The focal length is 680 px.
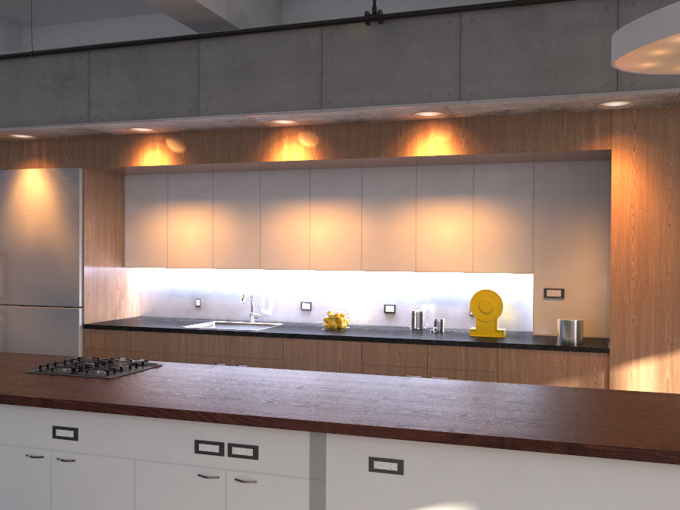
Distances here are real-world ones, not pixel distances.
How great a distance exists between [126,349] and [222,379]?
2.37 metres

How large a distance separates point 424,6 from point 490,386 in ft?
11.3

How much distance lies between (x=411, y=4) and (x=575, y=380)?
11.0 feet

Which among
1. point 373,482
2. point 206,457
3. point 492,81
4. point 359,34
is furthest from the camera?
point 359,34

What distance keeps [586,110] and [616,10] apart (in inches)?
28.3

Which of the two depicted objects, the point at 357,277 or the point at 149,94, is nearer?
the point at 149,94

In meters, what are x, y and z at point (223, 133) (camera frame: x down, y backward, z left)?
(-1.01, -5.69, 0.96)

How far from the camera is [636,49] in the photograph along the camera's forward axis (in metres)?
3.04

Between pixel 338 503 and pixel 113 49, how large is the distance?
13.3 ft

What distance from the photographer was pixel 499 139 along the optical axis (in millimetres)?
4895

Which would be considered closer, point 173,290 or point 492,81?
point 492,81

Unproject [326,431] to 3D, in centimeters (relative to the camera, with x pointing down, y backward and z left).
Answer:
(78, -298, 6)

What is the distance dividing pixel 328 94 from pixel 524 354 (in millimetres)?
2346

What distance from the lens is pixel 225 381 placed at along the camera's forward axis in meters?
3.92

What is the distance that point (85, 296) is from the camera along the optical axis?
622 cm

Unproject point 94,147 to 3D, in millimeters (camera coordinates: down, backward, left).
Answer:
(-953, -6152, 2174)

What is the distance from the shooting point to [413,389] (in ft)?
12.0

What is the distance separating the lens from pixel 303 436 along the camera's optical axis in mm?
3145

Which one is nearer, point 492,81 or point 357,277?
point 492,81

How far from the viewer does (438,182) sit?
5.61 m

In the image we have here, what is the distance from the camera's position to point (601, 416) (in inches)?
119

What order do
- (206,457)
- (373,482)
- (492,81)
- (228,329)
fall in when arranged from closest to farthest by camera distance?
(373,482)
(206,457)
(492,81)
(228,329)

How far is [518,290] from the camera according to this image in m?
5.61
